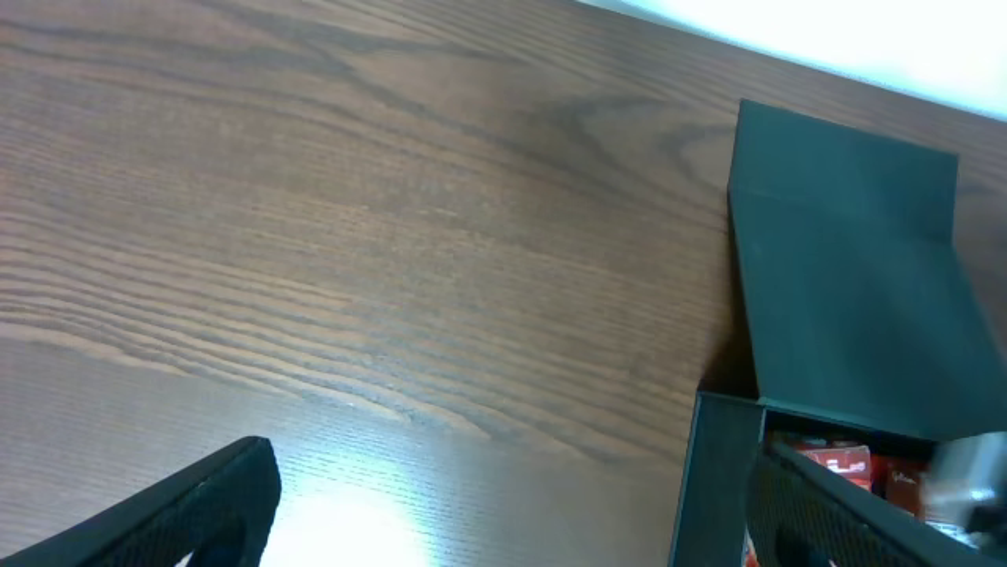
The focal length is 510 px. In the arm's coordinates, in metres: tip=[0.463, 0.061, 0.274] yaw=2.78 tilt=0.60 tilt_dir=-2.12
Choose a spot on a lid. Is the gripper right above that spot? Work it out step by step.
Lid: pixel (875, 347)
Spot straight below the gripper: (457, 381)
Offset right in the picture ≈ 0.285 m
Offset up in the picture ≈ 0.026 m
Picture right, in the arm's axes = (cos(yaw), sin(yaw)) = (cos(2.78), sin(2.78)) = (-0.935, 0.354)
Picture up, in the arm's axes = (-sin(yaw), cos(yaw)) = (-0.354, -0.935)
Move = offset right · picture right + offset up · picture up = 0.285 · (-0.935, 0.354) + 0.026 · (-0.354, -0.935) = (-0.276, 0.077) m
Target = tip + move = (0.463, 0.061) + (-0.276, 0.077) = (0.187, 0.138) m
Distance to move = √((-0.276)² + 0.077²) = 0.287 m
Lined up (within 0.02 m)? 0.287 ≥ 0.02, so no
